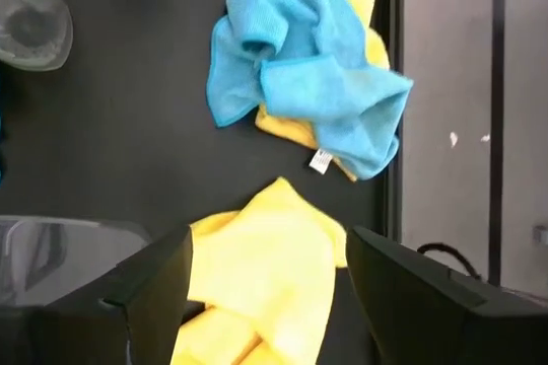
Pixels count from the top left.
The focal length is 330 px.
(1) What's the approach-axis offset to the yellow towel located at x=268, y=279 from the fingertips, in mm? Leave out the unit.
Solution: 199
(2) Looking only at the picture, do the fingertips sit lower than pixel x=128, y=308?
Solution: no
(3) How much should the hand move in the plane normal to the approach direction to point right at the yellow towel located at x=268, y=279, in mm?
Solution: right by 19 / down by 162
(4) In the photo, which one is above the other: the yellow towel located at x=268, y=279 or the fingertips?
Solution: the fingertips
